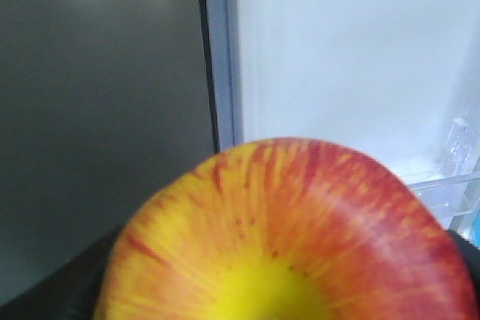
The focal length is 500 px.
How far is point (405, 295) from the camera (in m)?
0.08
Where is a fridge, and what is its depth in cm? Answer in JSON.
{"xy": [408, 38], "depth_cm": 52.2}
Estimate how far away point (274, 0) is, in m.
0.43
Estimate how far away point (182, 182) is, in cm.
9.8
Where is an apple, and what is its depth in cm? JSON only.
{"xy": [287, 271], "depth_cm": 8.8}
